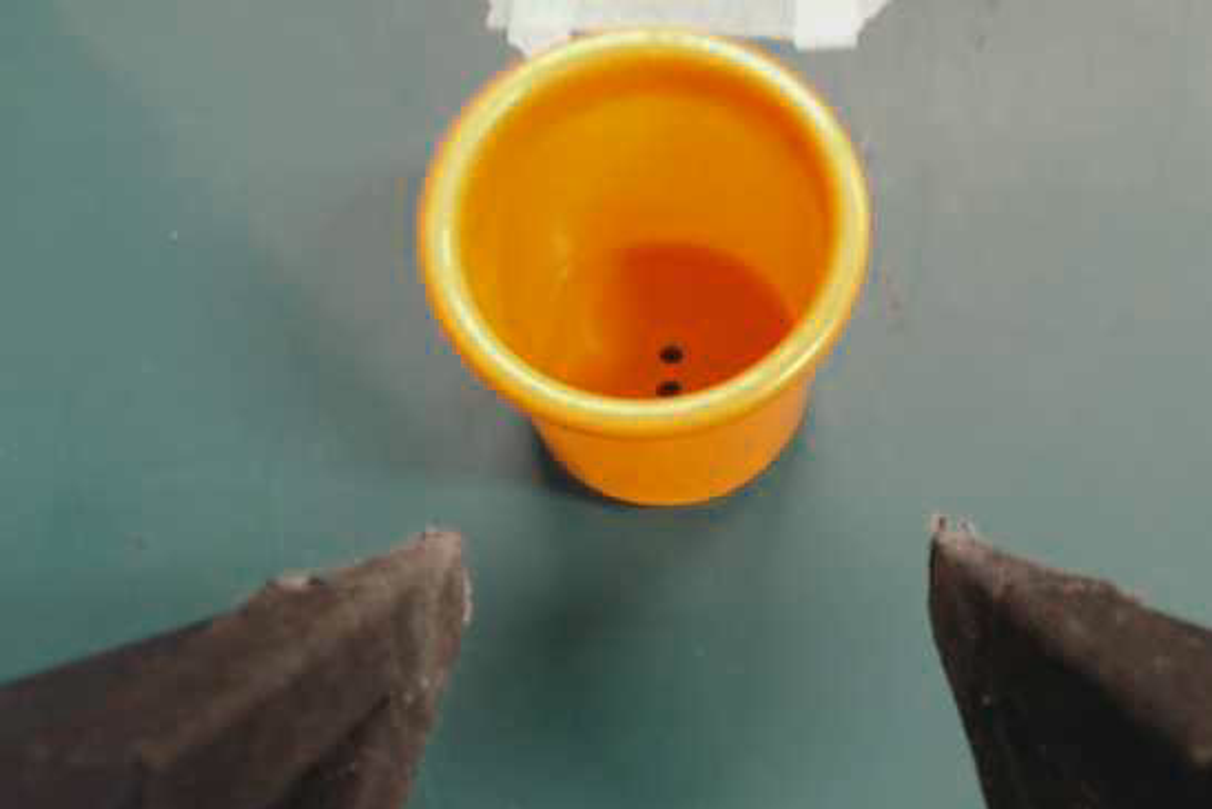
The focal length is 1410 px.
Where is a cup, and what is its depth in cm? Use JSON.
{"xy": [648, 211], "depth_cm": 20.7}
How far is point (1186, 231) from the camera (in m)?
0.249
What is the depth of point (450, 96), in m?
0.264
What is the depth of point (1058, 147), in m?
0.256
